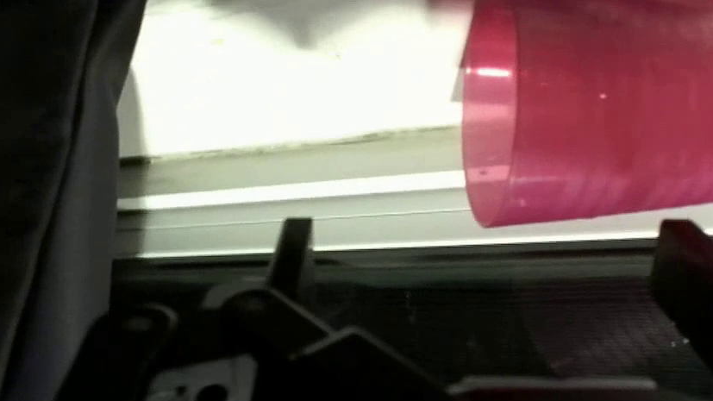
Given pixel (525, 286) and the cup located at (632, 108), return the one farther from the camera.
A) pixel (525, 286)
B) the cup located at (632, 108)
A
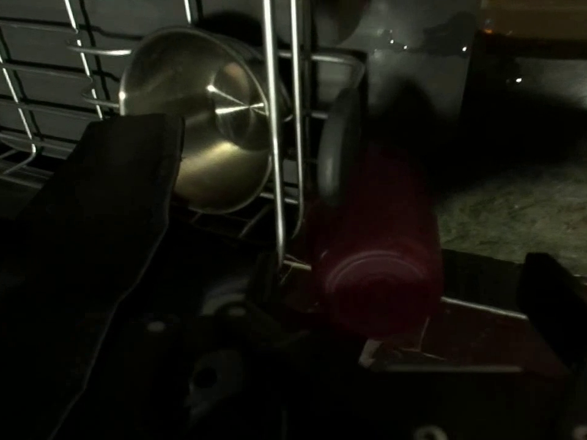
Given pixel (125, 47) and the pink cup located at (377, 275), return the one farther from the camera.
A) pixel (125, 47)
B) the pink cup located at (377, 275)
A
